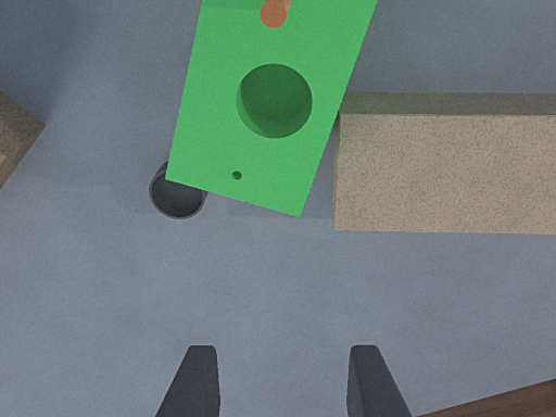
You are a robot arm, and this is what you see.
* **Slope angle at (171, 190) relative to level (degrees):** 0 deg
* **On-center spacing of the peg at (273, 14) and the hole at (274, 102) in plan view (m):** 0.047m
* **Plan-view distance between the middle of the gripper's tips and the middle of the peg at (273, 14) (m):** 0.054m
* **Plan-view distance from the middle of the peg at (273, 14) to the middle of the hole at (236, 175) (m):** 0.089m
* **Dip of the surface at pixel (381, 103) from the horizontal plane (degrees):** 90 deg
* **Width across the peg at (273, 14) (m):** 0.010m
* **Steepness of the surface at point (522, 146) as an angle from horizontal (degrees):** 0 deg
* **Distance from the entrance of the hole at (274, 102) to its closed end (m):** 0.028m
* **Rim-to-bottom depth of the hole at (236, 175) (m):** 0.004m
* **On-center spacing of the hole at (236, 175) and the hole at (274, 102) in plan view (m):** 0.044m
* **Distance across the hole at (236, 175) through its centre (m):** 0.005m
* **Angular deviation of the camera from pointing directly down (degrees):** 28 deg
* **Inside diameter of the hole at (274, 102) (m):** 0.037m
